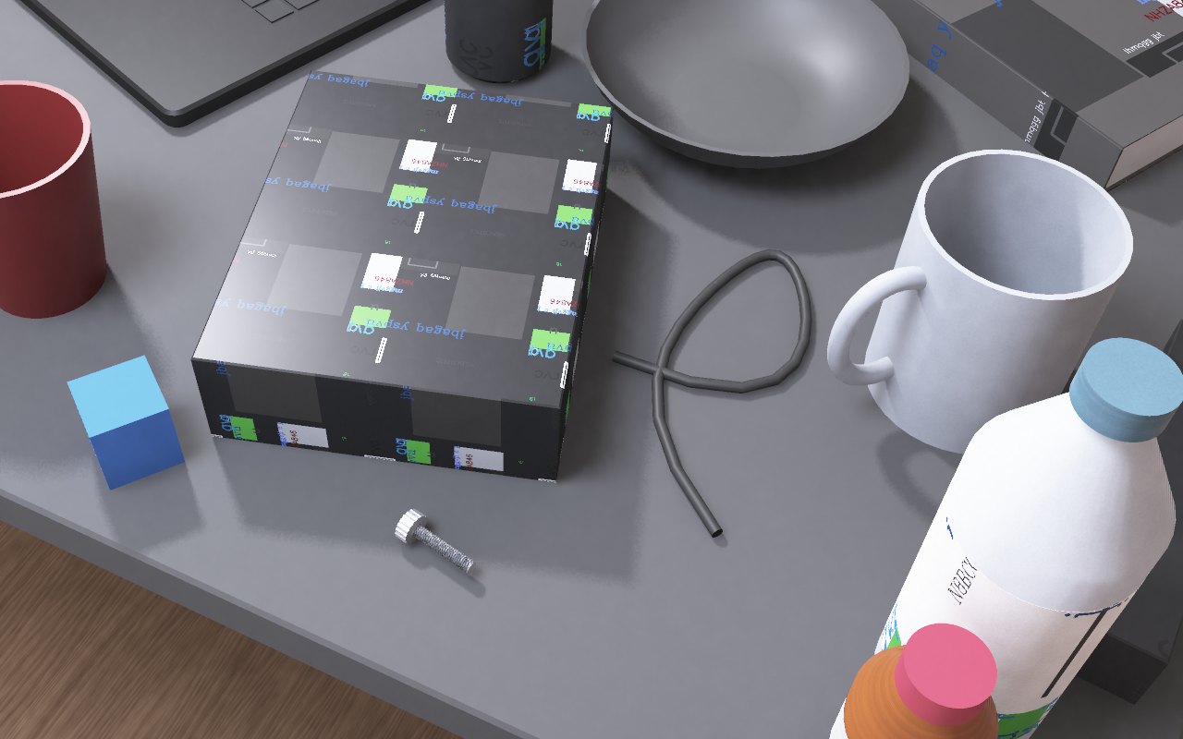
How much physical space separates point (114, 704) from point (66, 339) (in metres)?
0.65

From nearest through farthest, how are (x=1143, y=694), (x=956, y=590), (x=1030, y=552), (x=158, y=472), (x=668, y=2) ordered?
(x=1030, y=552) < (x=956, y=590) < (x=1143, y=694) < (x=158, y=472) < (x=668, y=2)

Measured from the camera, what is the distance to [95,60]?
759mm

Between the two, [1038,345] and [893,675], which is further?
[1038,345]

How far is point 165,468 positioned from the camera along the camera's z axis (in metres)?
0.59

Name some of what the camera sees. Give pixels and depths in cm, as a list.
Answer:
- bottle (1051, 527): 41.9 cm

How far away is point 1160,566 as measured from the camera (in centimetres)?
54.5

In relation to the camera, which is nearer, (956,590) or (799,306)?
(956,590)

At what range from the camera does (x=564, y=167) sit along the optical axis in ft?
2.13

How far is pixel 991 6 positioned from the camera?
2.595 feet

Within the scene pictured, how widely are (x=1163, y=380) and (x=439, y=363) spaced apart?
0.951 ft

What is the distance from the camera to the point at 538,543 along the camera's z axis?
579mm

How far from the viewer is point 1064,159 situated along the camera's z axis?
2.463 feet

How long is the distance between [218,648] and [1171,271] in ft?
2.89

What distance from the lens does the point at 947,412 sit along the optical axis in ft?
1.98

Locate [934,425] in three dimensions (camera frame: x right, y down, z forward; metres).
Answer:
(0.157, 0.026, 0.614)

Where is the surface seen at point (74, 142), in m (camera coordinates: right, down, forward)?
(-0.242, -0.106, 0.628)

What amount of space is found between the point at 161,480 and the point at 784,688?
283mm
